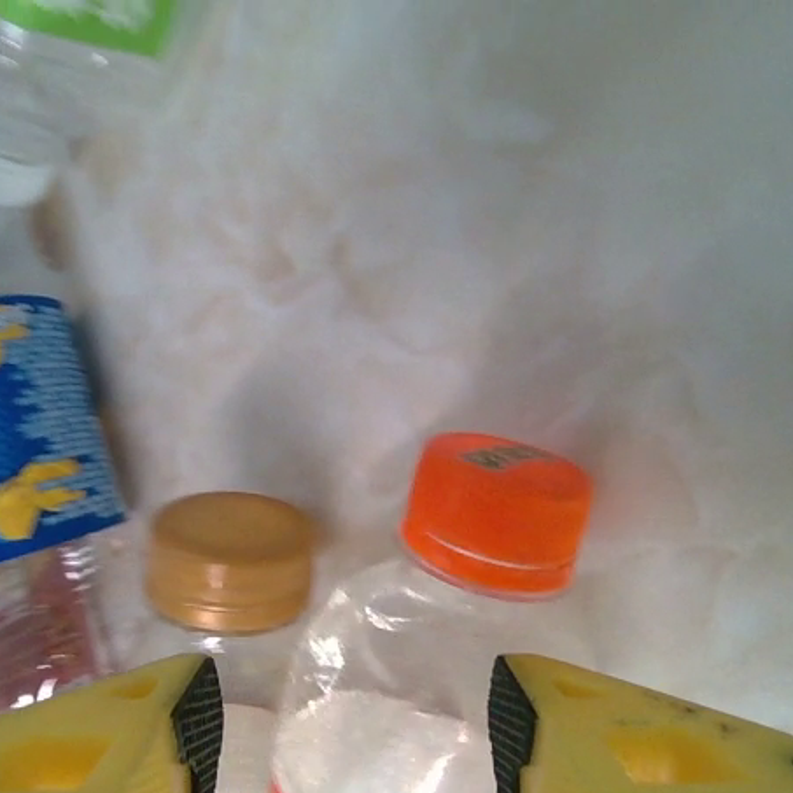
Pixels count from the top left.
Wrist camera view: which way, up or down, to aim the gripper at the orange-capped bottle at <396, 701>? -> down
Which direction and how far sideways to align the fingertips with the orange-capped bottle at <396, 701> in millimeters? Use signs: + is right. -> +9
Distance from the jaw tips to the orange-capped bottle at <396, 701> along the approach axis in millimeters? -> 41
